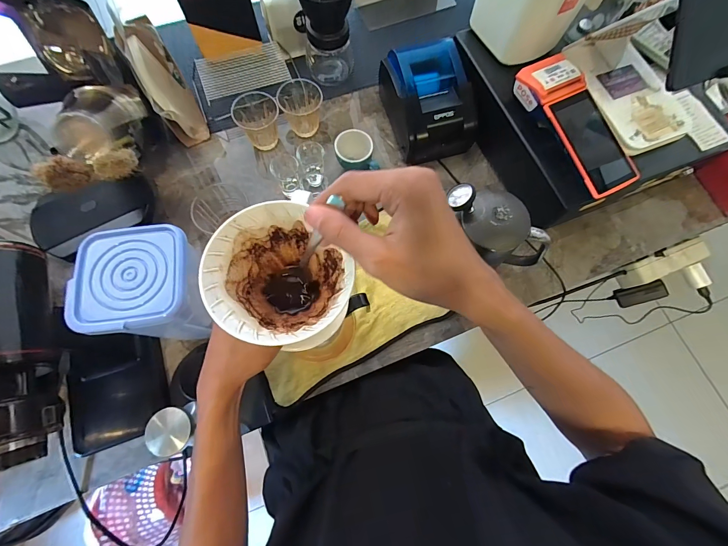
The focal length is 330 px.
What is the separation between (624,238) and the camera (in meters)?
0.57

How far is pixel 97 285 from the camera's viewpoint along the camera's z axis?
0.32 meters

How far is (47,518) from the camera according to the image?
1.703ft

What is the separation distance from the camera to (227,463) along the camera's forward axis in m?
0.29

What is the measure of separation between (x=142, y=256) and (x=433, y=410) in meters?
0.36

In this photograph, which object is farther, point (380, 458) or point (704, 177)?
point (704, 177)

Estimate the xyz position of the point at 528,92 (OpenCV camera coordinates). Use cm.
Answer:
(24.1, -26.5, 48.0)

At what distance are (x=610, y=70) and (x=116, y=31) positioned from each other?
75.2cm

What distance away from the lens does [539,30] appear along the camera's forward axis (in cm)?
47.2

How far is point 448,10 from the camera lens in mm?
700

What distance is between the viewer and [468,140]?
0.58 m

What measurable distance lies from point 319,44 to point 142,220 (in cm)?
42.5

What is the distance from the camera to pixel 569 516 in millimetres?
241

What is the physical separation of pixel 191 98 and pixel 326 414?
574 millimetres

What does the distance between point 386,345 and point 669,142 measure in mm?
528

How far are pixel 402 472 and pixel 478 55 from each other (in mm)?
611

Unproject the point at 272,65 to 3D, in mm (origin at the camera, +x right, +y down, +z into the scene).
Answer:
(-177, -401, 633)

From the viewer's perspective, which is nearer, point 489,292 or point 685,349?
point 489,292

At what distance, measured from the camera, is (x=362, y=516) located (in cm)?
25.7

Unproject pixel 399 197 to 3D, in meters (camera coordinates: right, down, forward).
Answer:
(0.021, -0.044, 0.193)

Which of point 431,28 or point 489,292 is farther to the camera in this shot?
point 431,28

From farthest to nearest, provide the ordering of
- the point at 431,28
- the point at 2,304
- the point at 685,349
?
1. the point at 685,349
2. the point at 431,28
3. the point at 2,304

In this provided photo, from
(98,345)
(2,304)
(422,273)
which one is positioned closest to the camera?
(422,273)
